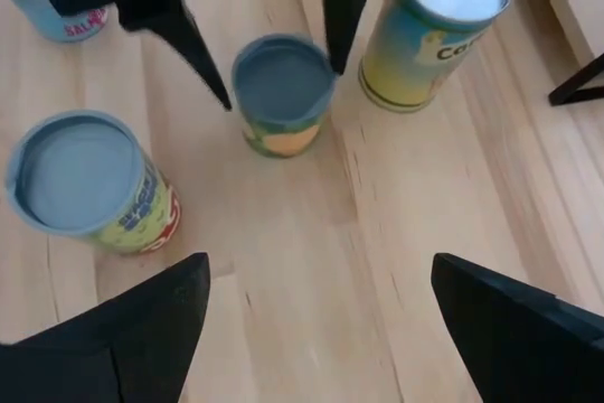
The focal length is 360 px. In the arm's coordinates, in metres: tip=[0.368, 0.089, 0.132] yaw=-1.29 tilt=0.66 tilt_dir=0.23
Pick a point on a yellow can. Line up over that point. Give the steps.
Yellow can: at (428, 40)
Spot straight below the gripper: (301, 293)
Offset right in the image ≈ 0.073 m
Offset up in the image ≈ 0.140 m
Image right, in the arm's axes = (cos(yaw), sin(yaw)) = (cos(-1.29), sin(-1.29)) = (0.277, -0.961)
Image up, in the arm's axes = (-sin(yaw), cos(yaw)) = (0.961, 0.277)
Move = offset right × image right + offset up × image up = 0.073 × (0.277, -0.961) + 0.140 × (0.961, 0.277) = (0.155, -0.031) m
Goal = tip + move = (0.368, 0.089) + (0.155, -0.031) = (0.523, 0.058) m
Length of the move = √(0.155² + (-0.031)²) = 0.158 m
Lined up to begin with (within 0.02 m)? 0.158 ≥ 0.02, so no
